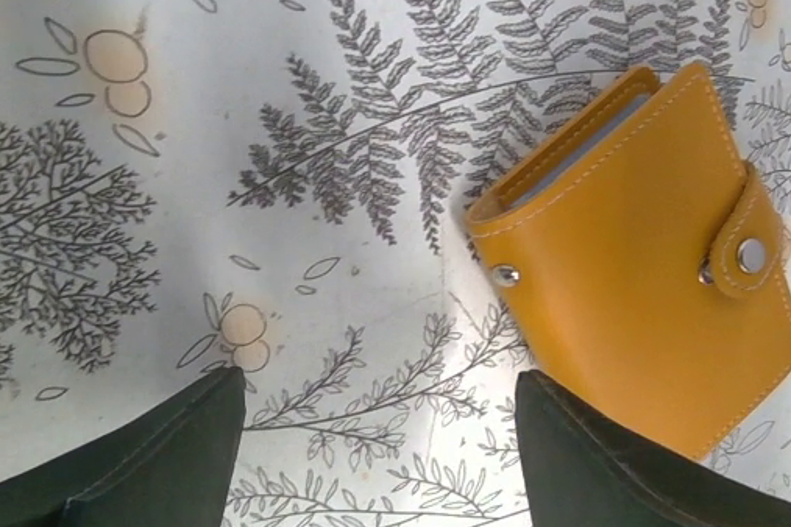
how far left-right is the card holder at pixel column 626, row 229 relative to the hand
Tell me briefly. That's 6.2 centimeters to the right.
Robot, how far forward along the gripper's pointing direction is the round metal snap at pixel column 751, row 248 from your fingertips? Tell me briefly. 4.8 centimeters.
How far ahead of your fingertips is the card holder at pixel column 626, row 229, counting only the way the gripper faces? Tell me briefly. Approximately 4.1 centimeters.
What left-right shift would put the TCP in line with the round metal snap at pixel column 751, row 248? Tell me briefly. Estimate: 10.2 centimeters to the right.
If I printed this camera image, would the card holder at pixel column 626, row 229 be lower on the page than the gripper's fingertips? No.
